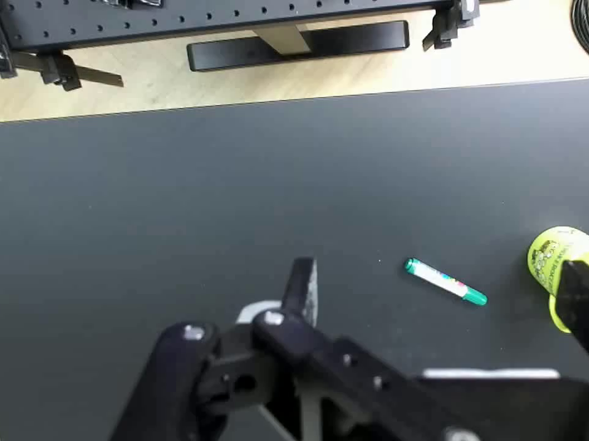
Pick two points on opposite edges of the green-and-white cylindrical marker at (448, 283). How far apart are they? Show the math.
Physical size: about 12.4 cm
Edges: (405, 262), (486, 302)
Size in pixels = sqrt((486 - 405)^2 + (302 - 262)^2) = 90 px
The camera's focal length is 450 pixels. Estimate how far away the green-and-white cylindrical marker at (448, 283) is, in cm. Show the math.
Distance from the camera = focal length * physical size / size in pixels = 450 * 12.4 / 90 = 62.0 cm
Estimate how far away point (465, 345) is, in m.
0.631
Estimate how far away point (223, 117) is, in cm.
55.6
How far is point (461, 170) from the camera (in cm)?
57.3
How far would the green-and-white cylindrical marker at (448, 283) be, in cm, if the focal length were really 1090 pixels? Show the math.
Distance from the camera = focal length * physical size / size in pixels = 1090 * 12.4 / 90 = 150.2 cm
